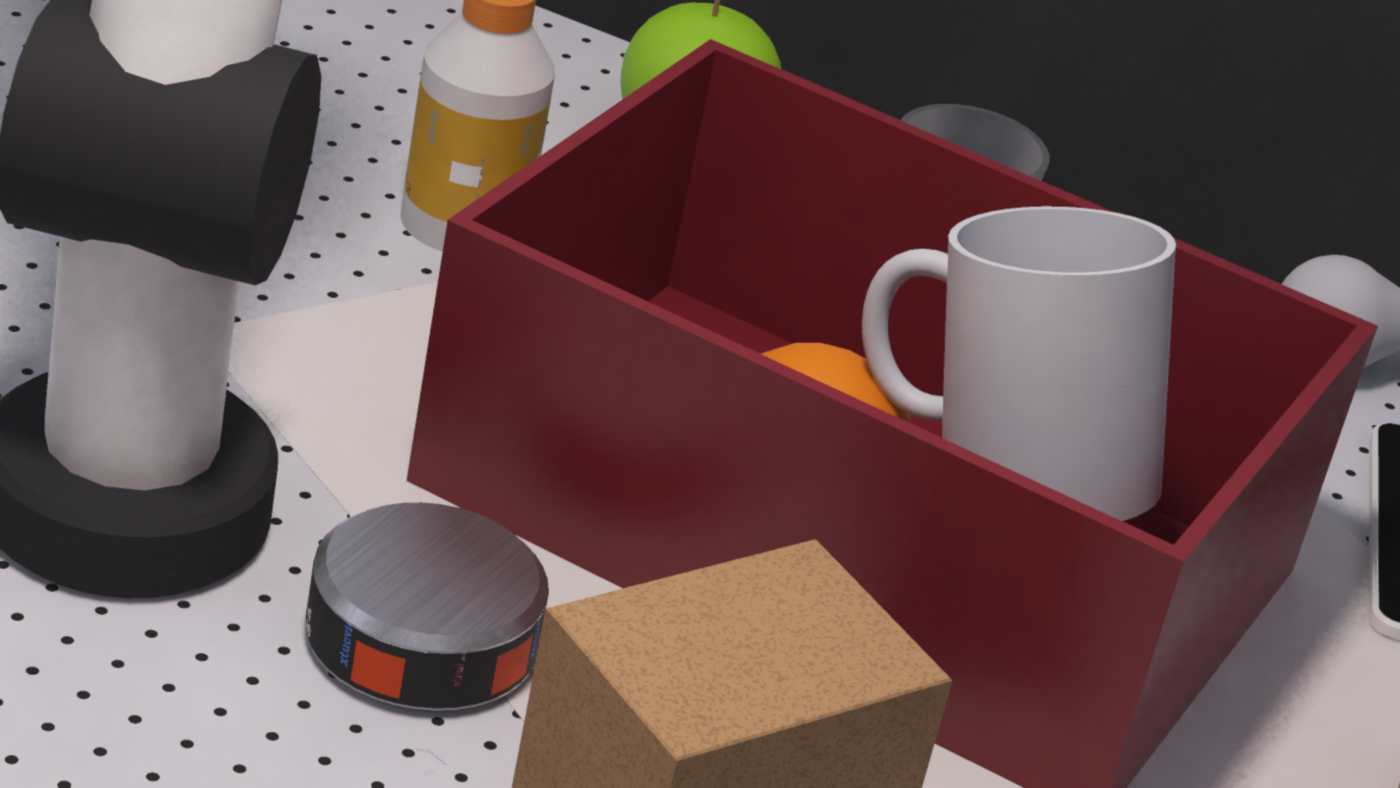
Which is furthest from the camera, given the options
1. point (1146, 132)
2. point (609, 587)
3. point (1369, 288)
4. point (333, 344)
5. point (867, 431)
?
point (1146, 132)

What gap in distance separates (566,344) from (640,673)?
0.188m

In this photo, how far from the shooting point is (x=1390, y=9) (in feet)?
5.648

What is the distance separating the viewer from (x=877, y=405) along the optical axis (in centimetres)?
125.3

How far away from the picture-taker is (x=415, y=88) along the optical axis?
1545 mm

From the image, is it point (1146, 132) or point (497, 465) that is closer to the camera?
point (497, 465)

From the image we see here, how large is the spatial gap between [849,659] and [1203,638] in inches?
7.44

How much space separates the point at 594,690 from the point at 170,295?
214 millimetres

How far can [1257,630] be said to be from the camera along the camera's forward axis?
130.9 cm

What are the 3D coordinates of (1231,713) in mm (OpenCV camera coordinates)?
(202, 121, 1261)

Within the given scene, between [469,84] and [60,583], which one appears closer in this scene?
[60,583]

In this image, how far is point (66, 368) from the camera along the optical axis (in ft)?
3.876

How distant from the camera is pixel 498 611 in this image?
1176mm

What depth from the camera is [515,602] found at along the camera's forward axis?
1.182 meters

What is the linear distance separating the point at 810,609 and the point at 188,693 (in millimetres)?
225

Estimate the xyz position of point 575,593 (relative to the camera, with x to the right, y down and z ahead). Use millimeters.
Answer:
(-47, 75, 1251)

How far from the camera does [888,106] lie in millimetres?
1877

